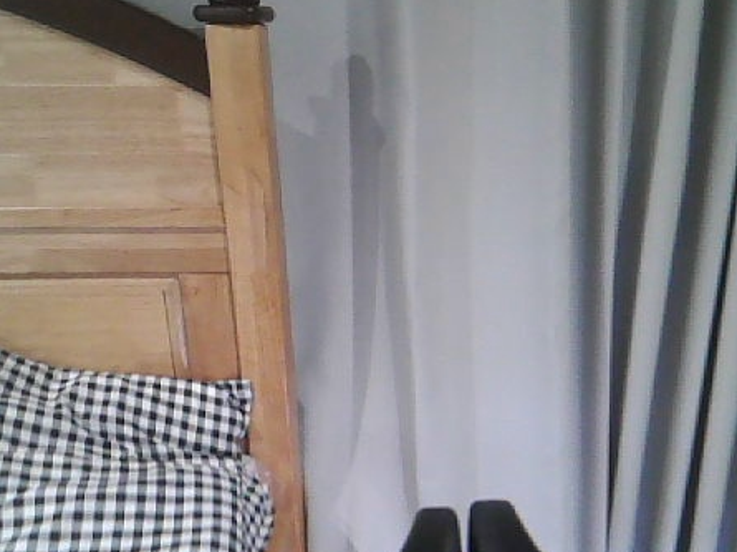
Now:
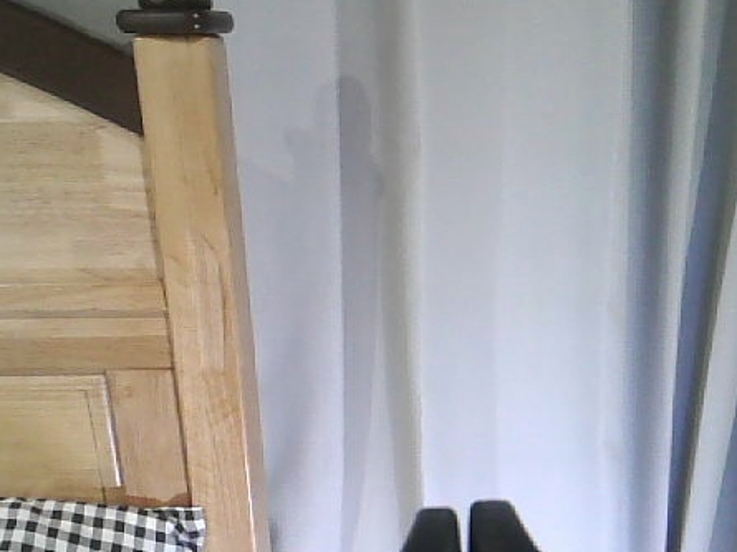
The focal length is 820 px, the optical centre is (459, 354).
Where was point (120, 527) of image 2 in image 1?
[188, 394]
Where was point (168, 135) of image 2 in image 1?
[228, 95]
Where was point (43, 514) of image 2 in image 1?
[131, 383]
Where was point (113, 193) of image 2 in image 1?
[187, 139]
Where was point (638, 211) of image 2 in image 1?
[580, 161]
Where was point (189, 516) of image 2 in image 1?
[239, 387]
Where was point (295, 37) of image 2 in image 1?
[317, 25]
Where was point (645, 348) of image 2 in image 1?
[588, 272]
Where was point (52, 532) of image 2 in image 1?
[138, 395]
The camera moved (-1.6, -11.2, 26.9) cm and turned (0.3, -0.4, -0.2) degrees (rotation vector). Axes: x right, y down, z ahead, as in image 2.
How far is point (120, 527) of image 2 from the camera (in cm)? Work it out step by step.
In image 1: (188, 394)
Lens distortion: small
Without the rotation = (188, 394) rotated by (-0.3, 0.4, 0.2) degrees = (194, 397)
Shift in y = 397 − 527 = -130 px
Pixels from centre = 397 − 354 = 43 px
Depth = (focal length × move down − pixels from centre × move ahead) ÷ shift = (820 × (-11.2) − 43 × 26.9) ÷ (-130) = (-9184 − 1156.7) ÷ (-130) = -10340.7 ÷ (-130) = 79.5 cm
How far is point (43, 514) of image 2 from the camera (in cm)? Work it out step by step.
In image 1: (131, 383)
Lens distortion: small
Without the rotation = (131, 383) rotated by (-0.3, 0.4, 0.2) degrees = (137, 386)
Shift in y = 386 − 514 = -128 px
Pixels from centre = 386 − 354 = 32 px
Depth = (focal length × move down − pixels from centre × move ahead) ÷ shift = (820 × (-11.2) − 32 × 26.9) ÷ (-128) = (-9184 − 860.8) ÷ (-128) = -10044.8 ÷ (-128) = 78.5 cm
